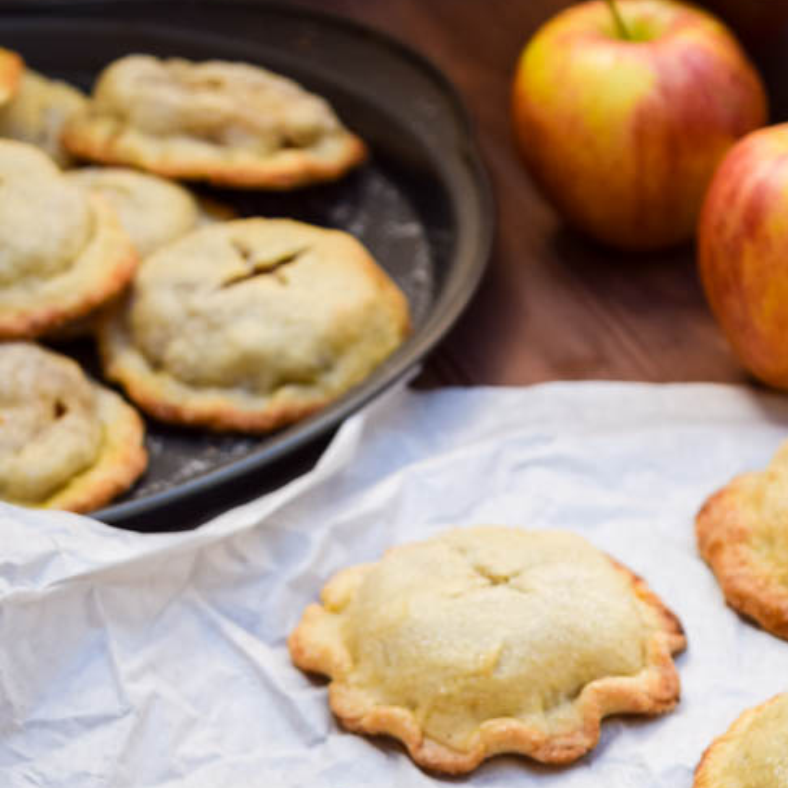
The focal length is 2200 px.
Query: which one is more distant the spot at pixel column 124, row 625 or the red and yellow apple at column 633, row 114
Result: the red and yellow apple at column 633, row 114
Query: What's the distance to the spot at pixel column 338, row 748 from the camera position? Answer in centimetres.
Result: approx. 50.2 centimetres
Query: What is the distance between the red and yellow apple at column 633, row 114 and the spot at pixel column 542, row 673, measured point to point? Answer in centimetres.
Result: approx. 18.7 centimetres
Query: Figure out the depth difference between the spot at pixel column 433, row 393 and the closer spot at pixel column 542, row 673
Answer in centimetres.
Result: approx. 8.8 centimetres
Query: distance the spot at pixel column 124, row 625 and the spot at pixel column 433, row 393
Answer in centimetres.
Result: approx. 12.3 centimetres
